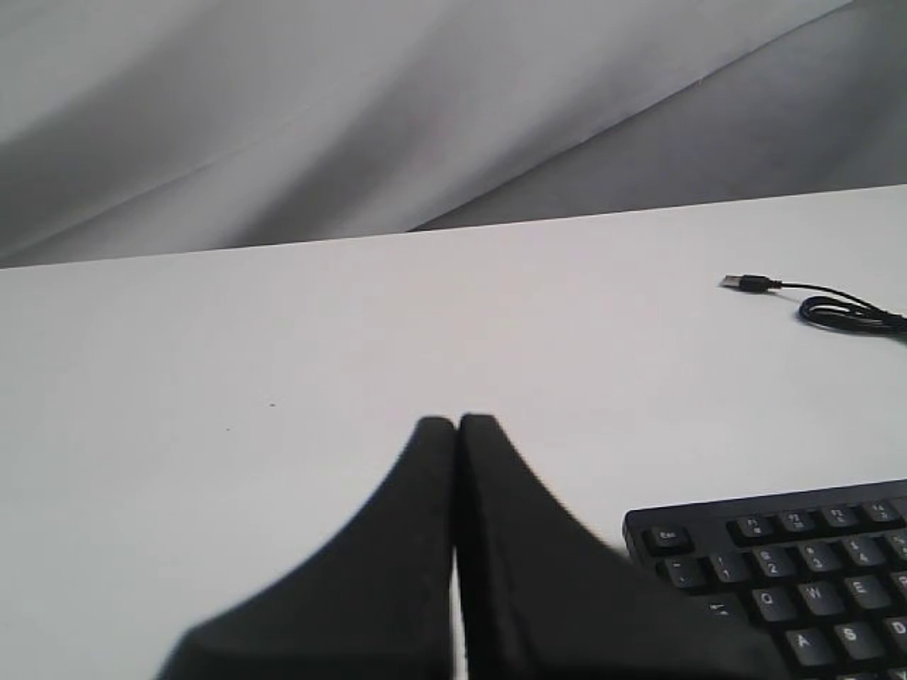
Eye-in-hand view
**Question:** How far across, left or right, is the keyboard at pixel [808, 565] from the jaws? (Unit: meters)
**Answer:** 0.155 meters to the right or so.

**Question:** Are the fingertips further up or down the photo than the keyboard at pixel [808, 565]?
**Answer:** In the photo, the fingertips appear further up.

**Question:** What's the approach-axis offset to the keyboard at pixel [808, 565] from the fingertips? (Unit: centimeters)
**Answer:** Roughly 14.9 centimeters.

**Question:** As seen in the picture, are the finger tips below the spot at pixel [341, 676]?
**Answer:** No.

